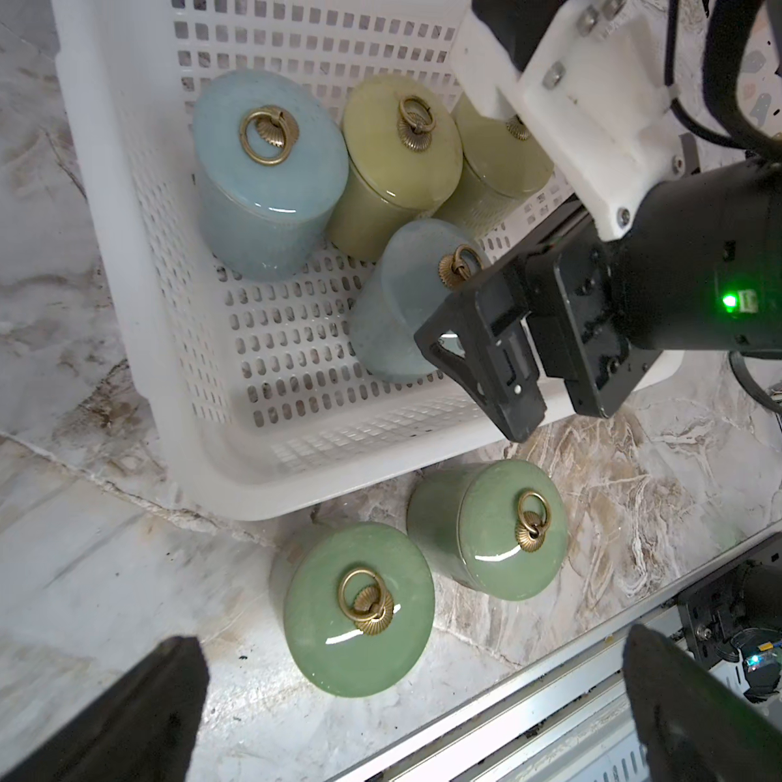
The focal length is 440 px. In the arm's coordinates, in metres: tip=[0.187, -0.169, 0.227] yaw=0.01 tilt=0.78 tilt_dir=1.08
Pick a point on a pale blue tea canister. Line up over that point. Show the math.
Pale blue tea canister: pixel (272, 156)
Going straight down, the gripper lands at: (297, 567)
Gap right in the picture ~ -0.026 m
Gap up in the picture ~ 0.186 m
Picture right, in the arm's axes = (cos(yaw), sin(yaw)) = (cos(0.01), sin(0.01)) = (1.000, 0.010)
Picture up, in the arm's axes = (-sin(yaw), cos(yaw)) = (-0.010, 1.000)
Move = gap right * picture right + gap up * picture up = -0.026 * (1.000, 0.010) + 0.186 * (-0.010, 1.000) = (-0.028, 0.186) m
New position = tip + move = (0.187, -0.169) + (-0.028, 0.186) = (0.159, 0.017) m
Distance to move = sqrt((-0.028)**2 + 0.186**2) = 0.188 m
Lined up already (within 0.02 m)? 0.188 >= 0.02, so no
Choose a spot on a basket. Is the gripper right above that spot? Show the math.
Basket: pixel (281, 427)
Going straight down, the gripper lands at: (297, 567)
Gap right in the picture ~ 0.000 m
Gap up in the picture ~ 0.074 m
Picture right, in the arm's axes = (cos(yaw), sin(yaw)) = (cos(0.01), sin(0.01)) = (1.000, 0.010)
Picture up, in the arm's axes = (-sin(yaw), cos(yaw)) = (-0.010, 1.000)
Move = gap right * picture right + gap up * picture up = 0.000 * (1.000, 0.010) + 0.074 * (-0.010, 1.000) = (-0.001, 0.074) m
New position = tip + move = (0.187, -0.169) + (-0.001, 0.074) = (0.186, -0.095) m
Distance to move = sqrt((-0.001)**2 + 0.074**2) = 0.074 m
Lined up (within 0.02 m)? 0.074 >= 0.02, so no
